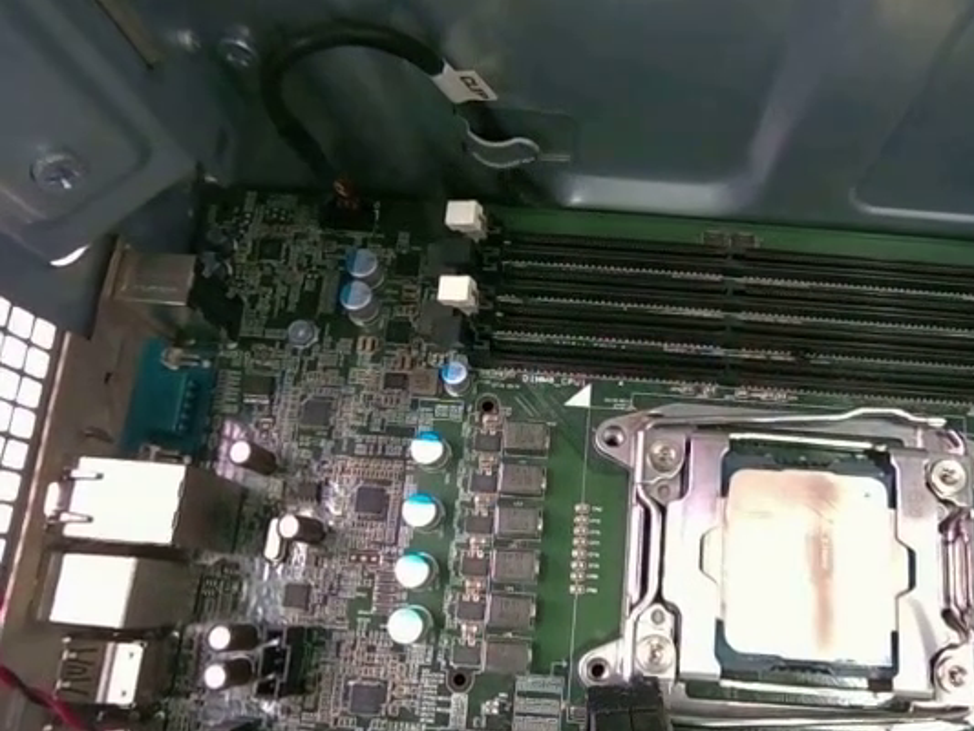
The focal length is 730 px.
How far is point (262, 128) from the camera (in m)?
0.17
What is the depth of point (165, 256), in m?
0.16
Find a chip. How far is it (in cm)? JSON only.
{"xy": [505, 656], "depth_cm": 16.4}
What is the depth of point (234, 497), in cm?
17.3
